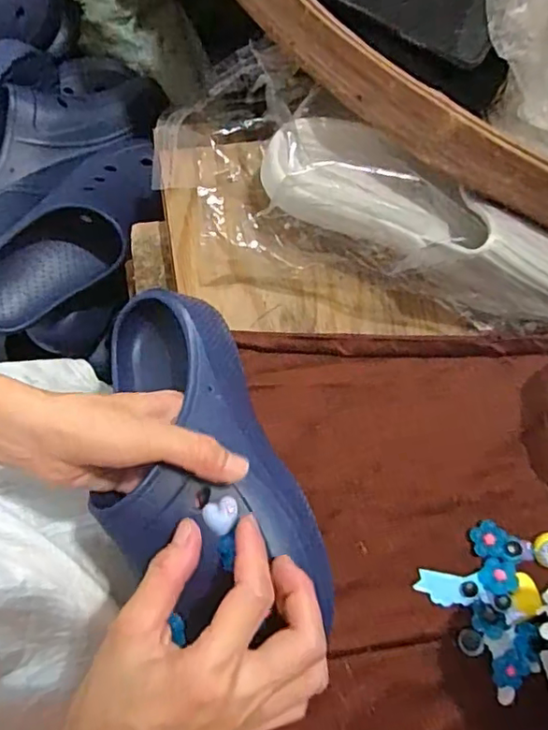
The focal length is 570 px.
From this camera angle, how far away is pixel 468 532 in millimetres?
415

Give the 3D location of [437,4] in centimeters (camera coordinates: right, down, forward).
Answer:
(11.3, -25.1, 40.5)

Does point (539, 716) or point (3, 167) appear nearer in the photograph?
point (539, 716)

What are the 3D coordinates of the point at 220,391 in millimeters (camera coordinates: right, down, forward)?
(-33, 16, 349)

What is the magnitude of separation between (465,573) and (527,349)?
0.563 ft

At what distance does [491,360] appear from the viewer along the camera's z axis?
1.459 ft

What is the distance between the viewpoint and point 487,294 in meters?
0.407

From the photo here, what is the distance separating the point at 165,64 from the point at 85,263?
1.430 feet

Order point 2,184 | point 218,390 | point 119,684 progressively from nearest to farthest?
1. point 119,684
2. point 218,390
3. point 2,184

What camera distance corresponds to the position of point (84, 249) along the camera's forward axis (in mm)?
590

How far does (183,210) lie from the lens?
1.424 feet

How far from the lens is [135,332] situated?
0.394 m

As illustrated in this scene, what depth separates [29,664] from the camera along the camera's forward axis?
400 millimetres

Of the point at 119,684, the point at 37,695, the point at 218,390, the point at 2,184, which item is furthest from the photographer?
the point at 2,184

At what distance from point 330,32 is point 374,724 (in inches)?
17.59

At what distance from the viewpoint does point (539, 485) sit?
430mm

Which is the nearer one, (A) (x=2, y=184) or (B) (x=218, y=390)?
(B) (x=218, y=390)

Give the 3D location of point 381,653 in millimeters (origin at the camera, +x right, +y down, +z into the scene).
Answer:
(72, 196, 395)

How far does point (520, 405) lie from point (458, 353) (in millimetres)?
62

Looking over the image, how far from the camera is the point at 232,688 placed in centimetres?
25.0

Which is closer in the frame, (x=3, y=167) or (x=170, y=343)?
(x=170, y=343)

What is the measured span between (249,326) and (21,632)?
269 mm

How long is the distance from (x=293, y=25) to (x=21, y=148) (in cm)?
33.9
